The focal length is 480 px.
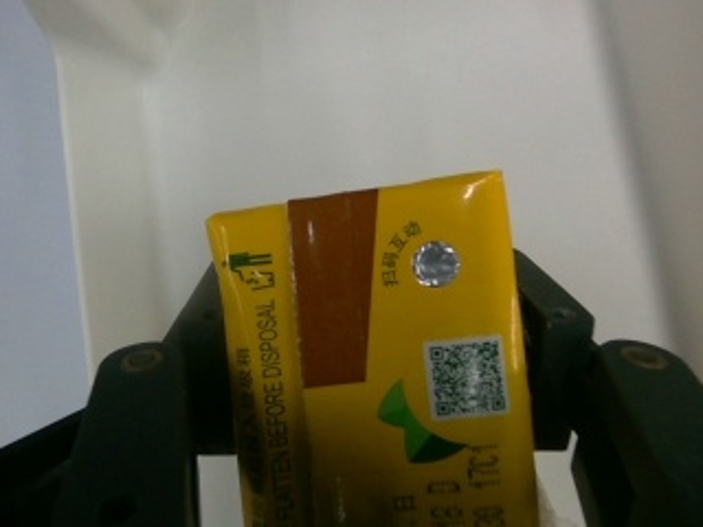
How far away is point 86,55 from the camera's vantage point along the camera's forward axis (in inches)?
6.46

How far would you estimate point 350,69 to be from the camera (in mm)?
176

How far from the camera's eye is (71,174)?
157 mm

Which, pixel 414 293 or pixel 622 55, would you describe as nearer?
pixel 414 293

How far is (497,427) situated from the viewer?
72mm

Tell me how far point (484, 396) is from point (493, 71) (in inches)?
5.37

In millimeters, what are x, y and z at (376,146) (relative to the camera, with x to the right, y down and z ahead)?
(9, -43, 173)

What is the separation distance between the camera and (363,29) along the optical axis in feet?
0.579

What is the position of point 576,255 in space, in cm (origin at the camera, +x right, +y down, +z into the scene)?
(7.6, -0.3, 16.4)

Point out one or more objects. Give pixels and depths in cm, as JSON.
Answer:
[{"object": "carton", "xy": [389, 363], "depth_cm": 7.2}]

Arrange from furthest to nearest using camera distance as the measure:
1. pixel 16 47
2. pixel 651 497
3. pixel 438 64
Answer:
pixel 16 47 → pixel 438 64 → pixel 651 497

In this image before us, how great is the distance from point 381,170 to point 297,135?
34 mm

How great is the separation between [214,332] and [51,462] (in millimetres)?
29

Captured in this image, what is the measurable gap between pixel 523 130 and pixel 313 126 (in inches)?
2.95

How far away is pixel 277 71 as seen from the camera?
179 mm

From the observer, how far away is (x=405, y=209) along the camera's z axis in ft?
0.235

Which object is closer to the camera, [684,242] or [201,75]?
[684,242]

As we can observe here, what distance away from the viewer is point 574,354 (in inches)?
3.06
